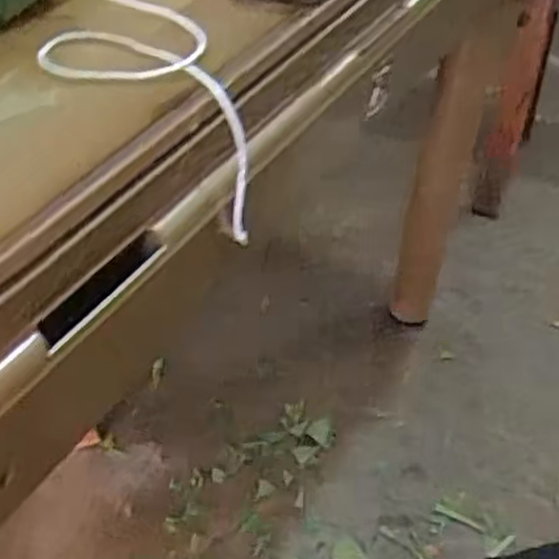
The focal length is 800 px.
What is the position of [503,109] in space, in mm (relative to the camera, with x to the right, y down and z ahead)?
(410, -313, 1520)

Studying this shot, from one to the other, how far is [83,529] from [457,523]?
1.640 feet

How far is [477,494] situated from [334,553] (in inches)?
9.20

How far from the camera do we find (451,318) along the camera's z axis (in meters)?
1.340

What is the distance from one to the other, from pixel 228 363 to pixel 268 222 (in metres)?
0.255

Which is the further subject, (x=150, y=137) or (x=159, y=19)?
(x=159, y=19)

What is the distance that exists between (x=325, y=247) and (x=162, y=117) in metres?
1.108

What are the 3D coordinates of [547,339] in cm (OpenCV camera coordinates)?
(44.6, 10.1, 138.4)

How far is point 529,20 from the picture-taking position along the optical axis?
135.8 cm

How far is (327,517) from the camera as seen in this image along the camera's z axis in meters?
1.094

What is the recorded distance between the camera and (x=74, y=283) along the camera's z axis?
378 mm

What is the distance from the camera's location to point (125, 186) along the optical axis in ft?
1.227

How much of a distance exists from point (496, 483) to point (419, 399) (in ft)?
0.534

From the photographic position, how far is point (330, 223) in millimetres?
1452

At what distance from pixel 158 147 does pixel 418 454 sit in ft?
2.960

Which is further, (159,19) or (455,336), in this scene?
(455,336)

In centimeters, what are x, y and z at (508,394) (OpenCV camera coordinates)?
(35.5, 18.1, 128.7)

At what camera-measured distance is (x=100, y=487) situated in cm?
104.6

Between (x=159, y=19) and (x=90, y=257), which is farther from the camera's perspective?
(x=159, y=19)

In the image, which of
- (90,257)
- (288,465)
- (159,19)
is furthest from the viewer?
(288,465)

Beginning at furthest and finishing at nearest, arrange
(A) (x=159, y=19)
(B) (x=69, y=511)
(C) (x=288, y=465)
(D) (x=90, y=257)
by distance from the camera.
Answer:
(C) (x=288, y=465) > (B) (x=69, y=511) > (A) (x=159, y=19) > (D) (x=90, y=257)

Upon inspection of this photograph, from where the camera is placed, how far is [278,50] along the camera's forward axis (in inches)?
18.74

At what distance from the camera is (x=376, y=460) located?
46.16 inches
